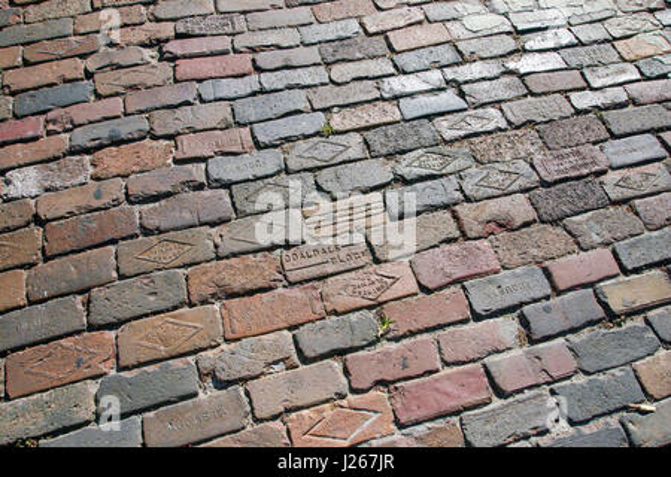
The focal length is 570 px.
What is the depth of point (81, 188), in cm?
132.1
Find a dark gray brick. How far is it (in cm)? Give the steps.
Pixel: (151, 386)
Opposite edges: (96, 397), (197, 376)
Apparent span = √((197 - 96)² + (397 - 376)²) = 103 px
True span ≈ 20.4 cm
Depth = focal length · true span / apparent span = 570 · 20.4 / 103 = 112.9 cm
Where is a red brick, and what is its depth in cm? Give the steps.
Pixel: (343, 422)
Opposite edges: (290, 433), (392, 412)
Apparent span = √((392 - 290)² + (433 - 412)²) = 104 px
True span ≈ 20.4 cm
Depth = focal length · true span / apparent span = 570 · 20.4 / 104 = 111.8 cm
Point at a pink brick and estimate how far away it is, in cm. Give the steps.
Pixel: (440, 394)
Opposite edges: (392, 406), (486, 382)
Apparent span = √((486 - 392)² + (406 - 382)²) = 97 px
True span ≈ 19.2 cm
Depth = focal length · true span / apparent span = 570 · 19.2 / 97 = 112.8 cm
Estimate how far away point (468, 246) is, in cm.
127.1
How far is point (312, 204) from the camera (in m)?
1.303
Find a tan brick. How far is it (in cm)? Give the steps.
Pixel: (60, 362)
Opposite edges: (8, 379), (114, 346)
Apparent span = √((114 - 8)² + (379 - 346)²) = 111 px
True span ≈ 22.2 cm
Depth = focal length · true span / apparent span = 570 · 22.2 / 111 = 114.0 cm
